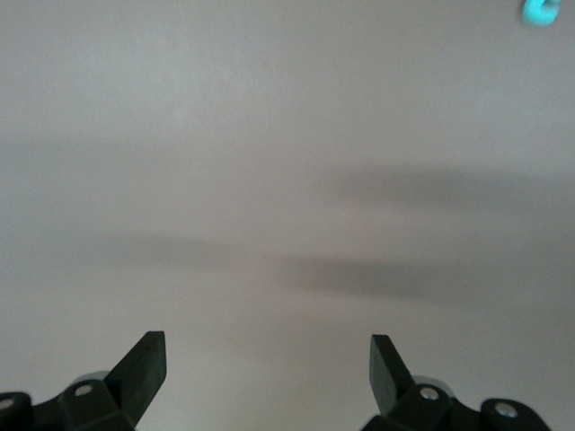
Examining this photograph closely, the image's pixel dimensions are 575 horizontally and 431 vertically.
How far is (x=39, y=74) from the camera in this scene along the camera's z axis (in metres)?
0.29

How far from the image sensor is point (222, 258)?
32.7 cm

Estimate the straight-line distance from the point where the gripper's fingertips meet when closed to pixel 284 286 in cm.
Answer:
16.6

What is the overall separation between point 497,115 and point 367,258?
158 mm

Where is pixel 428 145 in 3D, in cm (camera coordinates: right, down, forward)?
(11.4, -6.1, 28.7)

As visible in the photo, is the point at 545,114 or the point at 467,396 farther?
the point at 467,396

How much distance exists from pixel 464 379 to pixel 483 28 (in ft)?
1.04

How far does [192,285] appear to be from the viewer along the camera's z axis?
337 millimetres

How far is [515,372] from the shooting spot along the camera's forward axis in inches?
13.36

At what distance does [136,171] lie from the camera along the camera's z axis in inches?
12.21

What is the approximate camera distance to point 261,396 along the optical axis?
36.8 centimetres

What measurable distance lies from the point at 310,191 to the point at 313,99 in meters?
0.08

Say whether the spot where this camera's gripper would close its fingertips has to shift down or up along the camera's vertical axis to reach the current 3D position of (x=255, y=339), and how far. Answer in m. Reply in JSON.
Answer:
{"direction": "down", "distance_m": 0.059}

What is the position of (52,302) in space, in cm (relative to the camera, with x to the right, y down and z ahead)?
(-24.4, 8.5, 35.4)

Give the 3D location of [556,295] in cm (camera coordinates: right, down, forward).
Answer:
(24.3, 7.0, 31.5)

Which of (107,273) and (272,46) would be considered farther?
(107,273)

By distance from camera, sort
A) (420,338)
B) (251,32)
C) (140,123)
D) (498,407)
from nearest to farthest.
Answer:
(498,407)
(251,32)
(140,123)
(420,338)

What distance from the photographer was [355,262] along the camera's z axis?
0.32 m

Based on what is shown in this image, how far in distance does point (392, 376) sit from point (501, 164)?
242mm

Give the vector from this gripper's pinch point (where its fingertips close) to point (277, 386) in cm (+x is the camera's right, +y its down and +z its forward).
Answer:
(-0.3, 11.3, 19.8)

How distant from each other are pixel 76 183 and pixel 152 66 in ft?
0.42

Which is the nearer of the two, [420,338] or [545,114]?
[545,114]

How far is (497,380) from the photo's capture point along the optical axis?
34.3 centimetres

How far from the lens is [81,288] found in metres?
0.35

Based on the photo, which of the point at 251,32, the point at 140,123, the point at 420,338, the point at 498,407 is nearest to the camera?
the point at 498,407

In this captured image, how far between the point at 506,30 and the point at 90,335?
468mm

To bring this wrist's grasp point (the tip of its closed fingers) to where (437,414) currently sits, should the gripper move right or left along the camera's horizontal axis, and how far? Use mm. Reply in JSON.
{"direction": "right", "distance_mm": 51}
